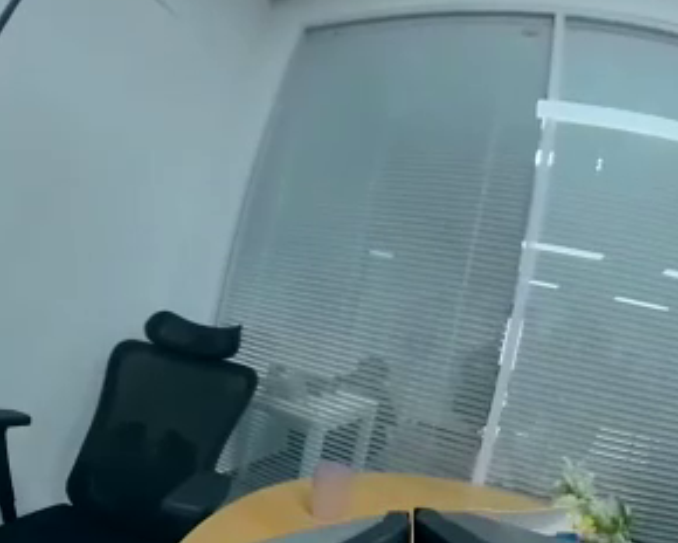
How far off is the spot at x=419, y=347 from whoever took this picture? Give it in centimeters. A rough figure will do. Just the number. 100
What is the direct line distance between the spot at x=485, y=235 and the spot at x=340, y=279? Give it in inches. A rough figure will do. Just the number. 19
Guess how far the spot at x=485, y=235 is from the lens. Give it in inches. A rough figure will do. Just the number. 39
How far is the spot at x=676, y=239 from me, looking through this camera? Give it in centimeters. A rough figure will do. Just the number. 73
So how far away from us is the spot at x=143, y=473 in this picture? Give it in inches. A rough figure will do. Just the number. 35
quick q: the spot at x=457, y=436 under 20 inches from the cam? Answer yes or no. no
